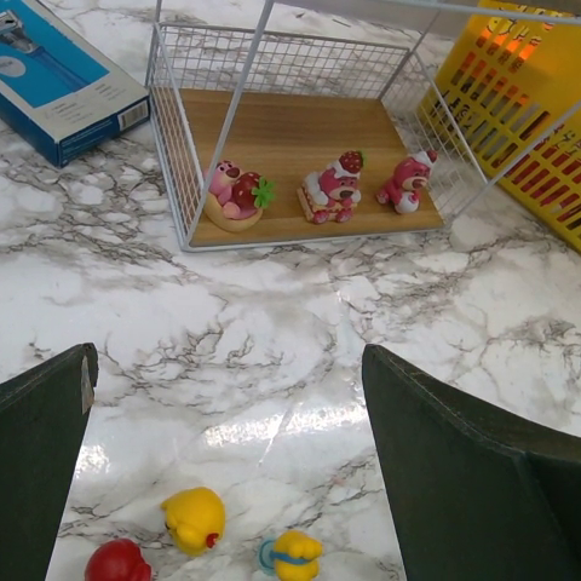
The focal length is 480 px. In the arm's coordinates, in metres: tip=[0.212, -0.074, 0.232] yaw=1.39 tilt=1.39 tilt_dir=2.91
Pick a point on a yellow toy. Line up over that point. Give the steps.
Yellow toy: at (194, 511)
Where the gripper would land: (149, 469)
Offset right in the image: about 0.023 m
Offset up in the image: about -0.030 m
Image right, in the arm's axes = (cos(yaw), sin(yaw)) = (cos(1.39), sin(1.39)) = (0.180, 0.984)
Image up, in the arm's axes = (-sin(yaw), cos(yaw)) = (-0.984, 0.180)
Move = offset right * image right + offset up * image up = 0.023 * (0.180, 0.984) + (-0.030) * (-0.984, 0.180) = (0.034, 0.017) m
New position = tip + move = (0.212, -0.074) + (0.034, 0.017) = (0.246, -0.057) m
Length of the move = sqrt(0.034^2 + 0.017^2) = 0.038 m
Lined up already (within 0.02 m)? 0.038 >= 0.02, so no
